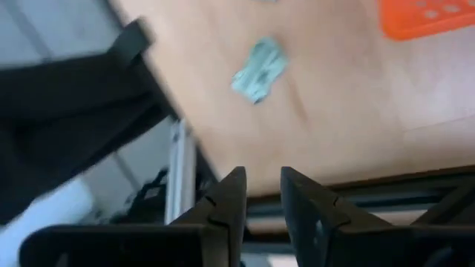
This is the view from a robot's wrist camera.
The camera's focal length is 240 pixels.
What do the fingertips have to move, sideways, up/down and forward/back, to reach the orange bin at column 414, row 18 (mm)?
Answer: To get to the orange bin: 70 millimetres right, 67 millimetres up and 26 millimetres forward.
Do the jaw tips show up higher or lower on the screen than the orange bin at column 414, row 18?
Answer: The jaw tips are lower in the frame.
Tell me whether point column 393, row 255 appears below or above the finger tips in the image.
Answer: Point column 393, row 255 appears below the finger tips in the image.
